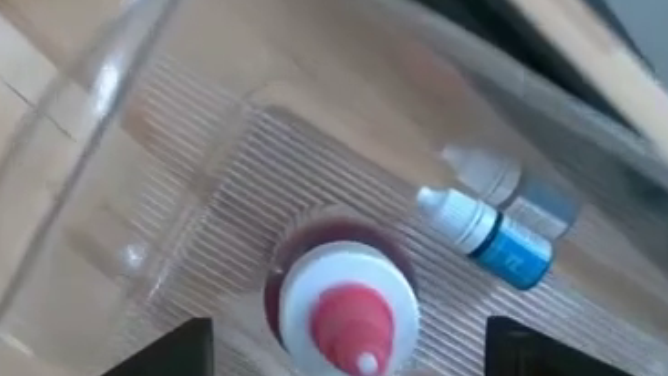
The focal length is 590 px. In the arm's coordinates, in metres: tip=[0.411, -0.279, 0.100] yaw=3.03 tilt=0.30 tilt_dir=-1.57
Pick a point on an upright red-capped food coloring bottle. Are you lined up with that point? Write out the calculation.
Upright red-capped food coloring bottle: at (344, 311)
Going straight down, the gripper lands at: (351, 339)
Error right in the picture ~ -0.002 m
Error up in the picture ~ 0.007 m
Picture right, in the arm's axes = (cos(yaw), sin(yaw)) = (cos(3.03), sin(3.03)) = (-0.994, 0.111)
Picture up, in the arm's axes = (-sin(yaw), cos(yaw)) = (-0.111, -0.994)
Move = error right * picture right + error up * picture up = -0.002 * (-0.994, 0.111) + 0.007 * (-0.111, -0.994) = (0.001, -0.007) m
Goal = tip + move = (0.411, -0.279) + (0.001, -0.007) = (0.412, -0.286) m
Length of the move = sqrt(0.001**2 + (-0.007)**2) = 0.007 m
Lined up (within 0.02 m)? 0.007 < 0.02, so yes
